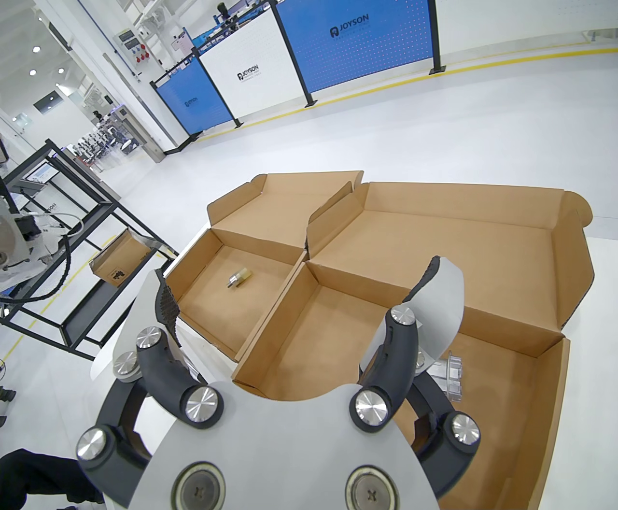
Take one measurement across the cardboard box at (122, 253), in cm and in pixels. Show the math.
Real size ~ 20.7 cm
Edge pixels: (111, 242), (136, 268)
Size in the image = sqrt((136 - 111)**2 + (268 - 242)**2) = 36 px
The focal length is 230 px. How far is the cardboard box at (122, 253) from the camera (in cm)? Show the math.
Distance from the camera = focal length * real size / size in the image = 230 * 20.7 / 36 = 132.2 cm
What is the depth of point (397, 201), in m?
0.459
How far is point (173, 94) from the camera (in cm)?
359.6
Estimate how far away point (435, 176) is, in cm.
136.2
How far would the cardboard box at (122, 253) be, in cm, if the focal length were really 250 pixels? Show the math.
Distance from the camera = focal length * real size / size in the image = 250 * 20.7 / 36 = 143.8 cm
